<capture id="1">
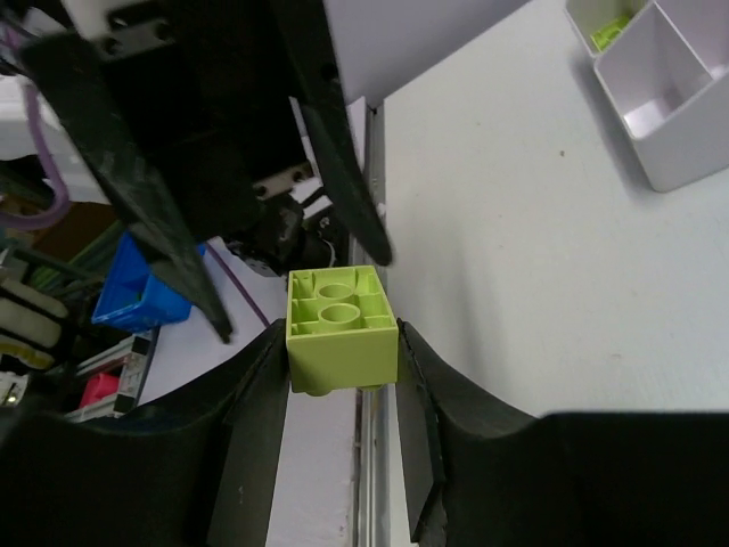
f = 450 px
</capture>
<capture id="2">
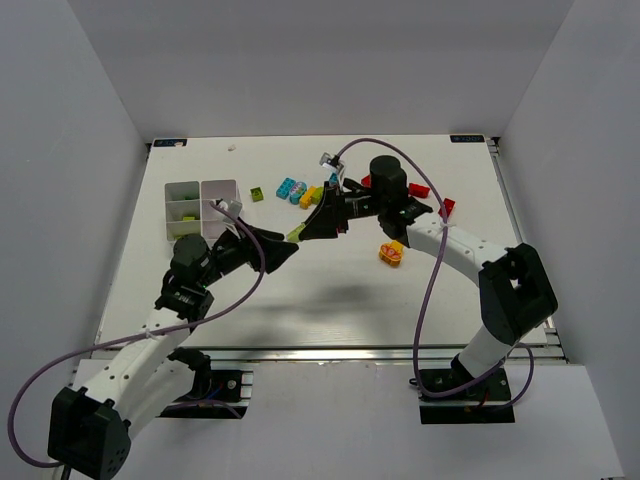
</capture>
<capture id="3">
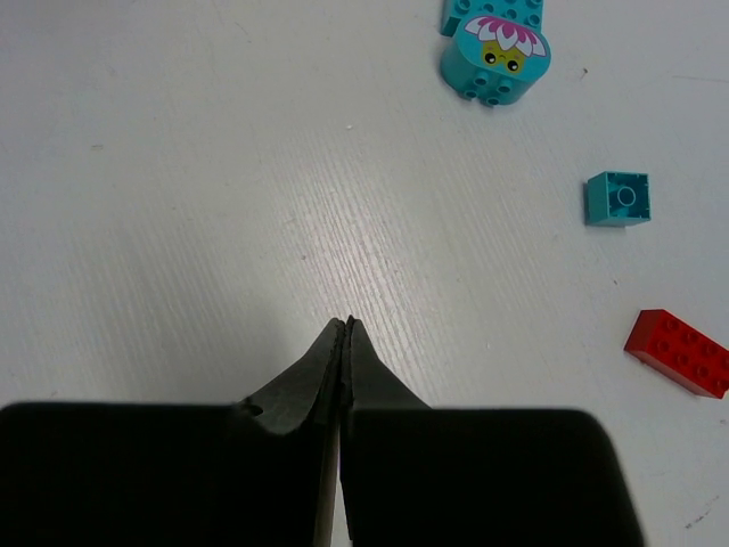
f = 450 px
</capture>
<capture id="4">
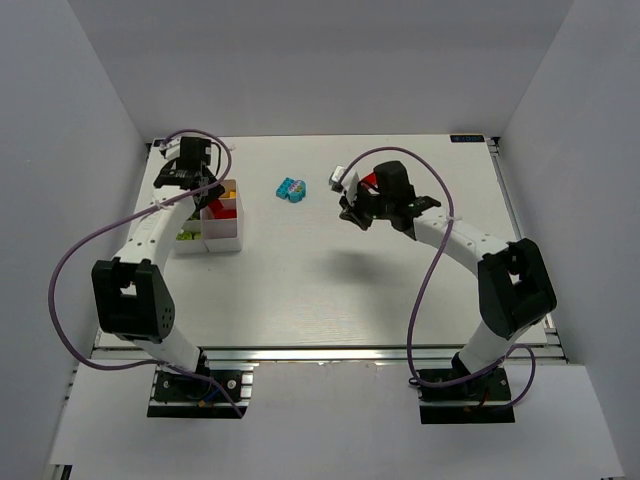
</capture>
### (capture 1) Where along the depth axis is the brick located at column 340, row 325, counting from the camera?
132 millimeters

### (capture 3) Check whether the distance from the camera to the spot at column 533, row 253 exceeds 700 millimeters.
no

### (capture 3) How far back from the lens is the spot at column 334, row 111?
288 millimeters

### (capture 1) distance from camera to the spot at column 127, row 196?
159 millimeters

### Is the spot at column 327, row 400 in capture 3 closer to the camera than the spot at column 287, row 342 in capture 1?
yes

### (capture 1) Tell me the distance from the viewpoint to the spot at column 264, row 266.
481 millimeters

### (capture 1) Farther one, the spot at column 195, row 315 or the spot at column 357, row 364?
the spot at column 195, row 315

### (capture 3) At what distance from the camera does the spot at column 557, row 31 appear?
319 millimeters

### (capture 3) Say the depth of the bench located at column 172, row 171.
269 millimeters

